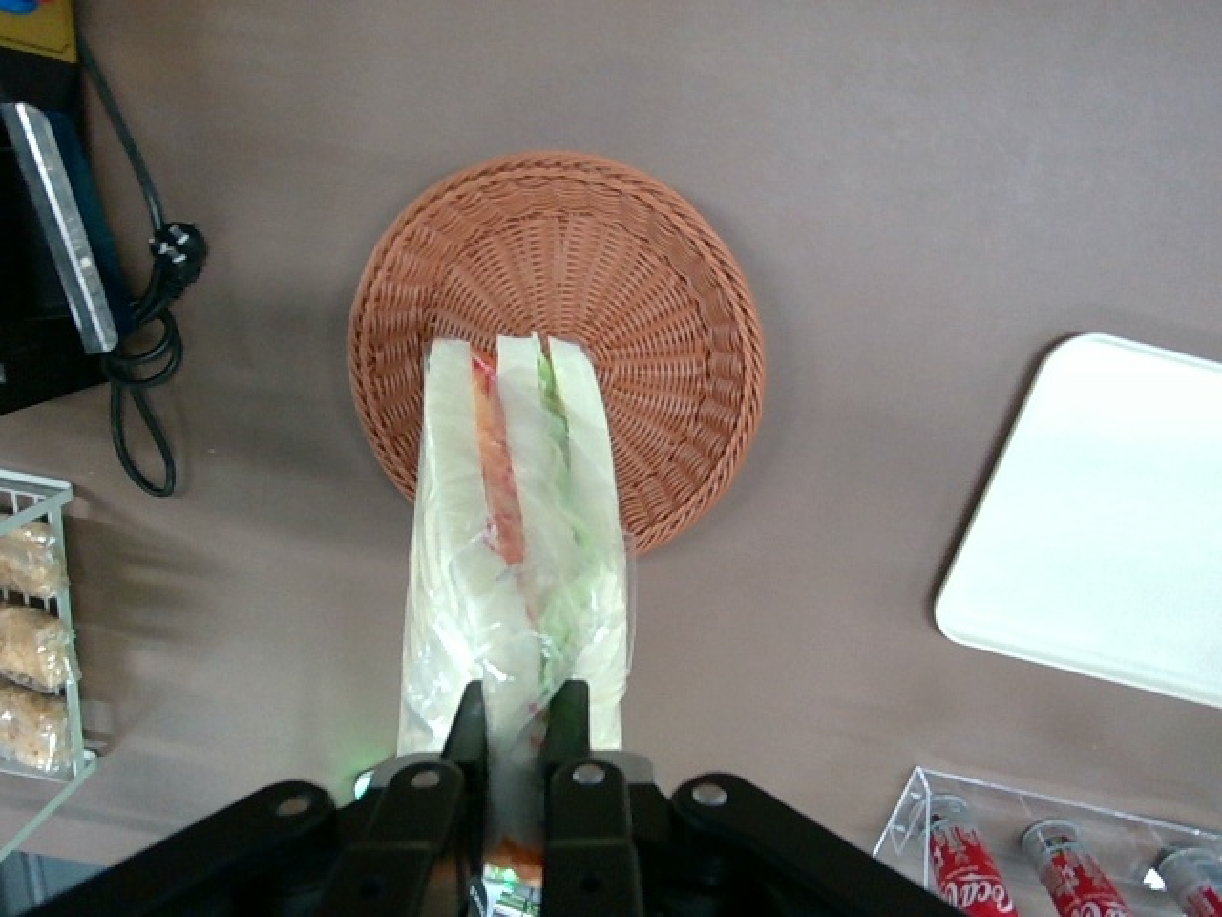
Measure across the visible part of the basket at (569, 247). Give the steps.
Actual size ≈ 28.7 cm
Edges: (358, 294), (763, 389)
Apparent size = √((763 - 358)² + (389 - 294)²) = 416 px
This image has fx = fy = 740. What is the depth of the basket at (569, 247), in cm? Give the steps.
Depth = focal length · actual size / apparent size = 740 · 28.7 / 416 = 51.1 cm
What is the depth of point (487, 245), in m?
0.534
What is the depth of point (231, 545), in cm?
65.7
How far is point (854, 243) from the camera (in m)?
0.525
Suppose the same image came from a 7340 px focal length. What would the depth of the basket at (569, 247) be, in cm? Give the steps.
Depth = focal length · actual size / apparent size = 7340 · 28.7 / 416 = 506.4 cm
